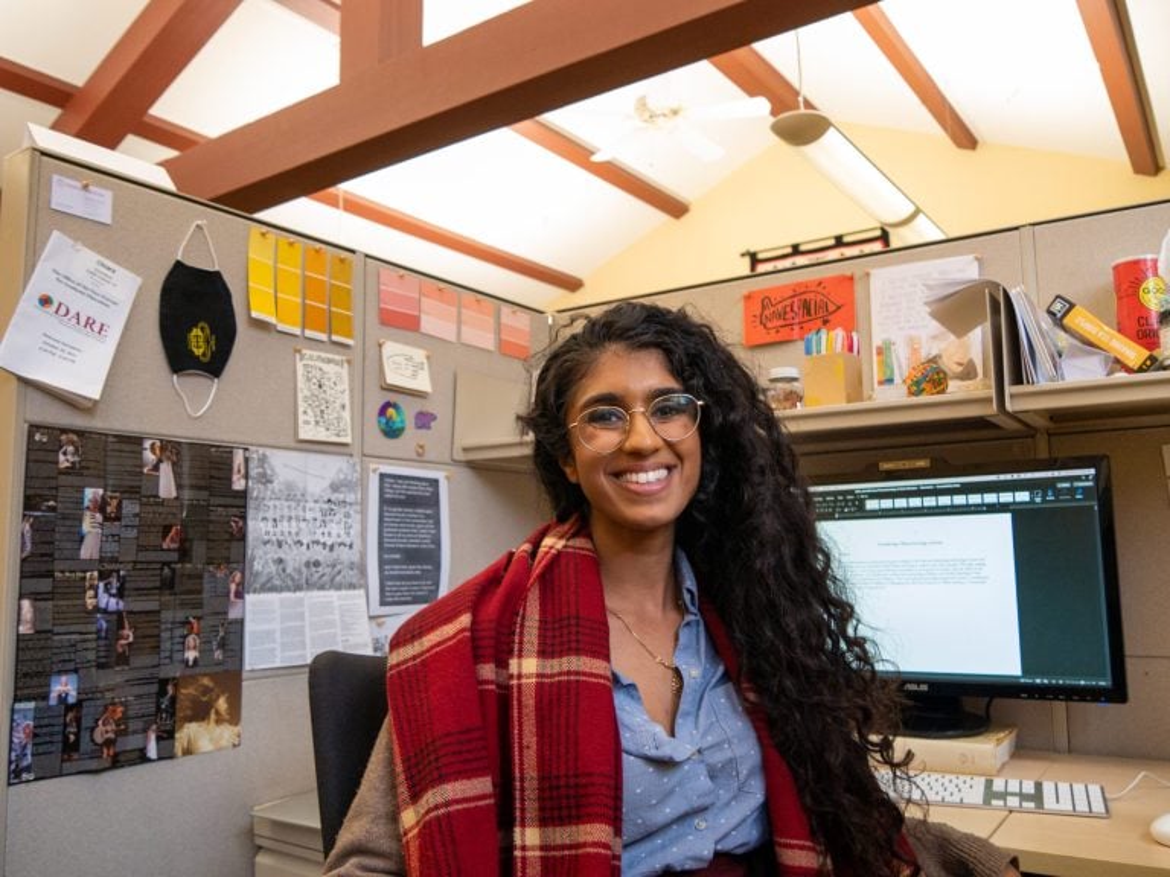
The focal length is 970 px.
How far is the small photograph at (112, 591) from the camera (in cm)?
133.8
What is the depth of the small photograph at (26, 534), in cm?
125.8
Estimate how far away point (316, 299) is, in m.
1.68
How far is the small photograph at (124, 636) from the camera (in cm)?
134.3
